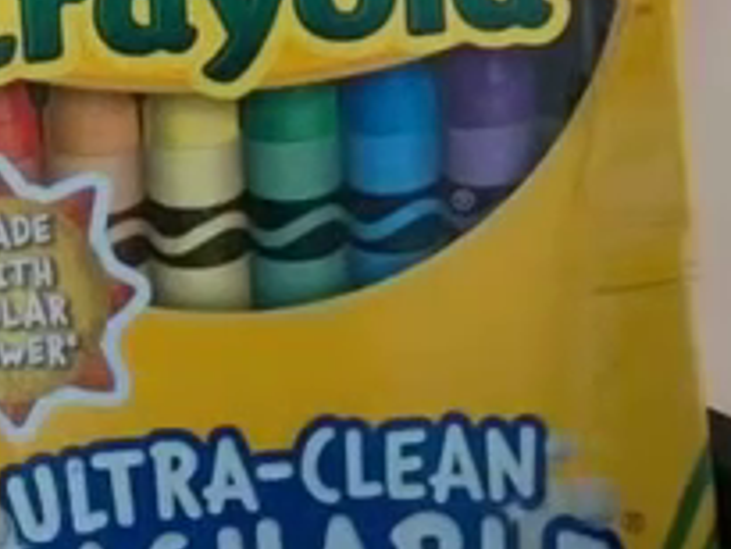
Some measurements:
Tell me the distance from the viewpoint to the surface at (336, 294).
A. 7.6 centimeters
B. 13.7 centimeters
A
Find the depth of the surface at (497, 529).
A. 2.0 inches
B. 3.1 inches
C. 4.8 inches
B
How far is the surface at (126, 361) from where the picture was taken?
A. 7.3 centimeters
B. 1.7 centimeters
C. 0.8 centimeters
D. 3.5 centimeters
A
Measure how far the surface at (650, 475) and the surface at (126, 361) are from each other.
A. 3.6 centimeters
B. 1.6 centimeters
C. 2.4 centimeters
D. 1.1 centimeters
A
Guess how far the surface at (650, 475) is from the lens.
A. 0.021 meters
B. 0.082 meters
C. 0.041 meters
B
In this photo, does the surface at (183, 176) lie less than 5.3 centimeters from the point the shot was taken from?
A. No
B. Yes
A
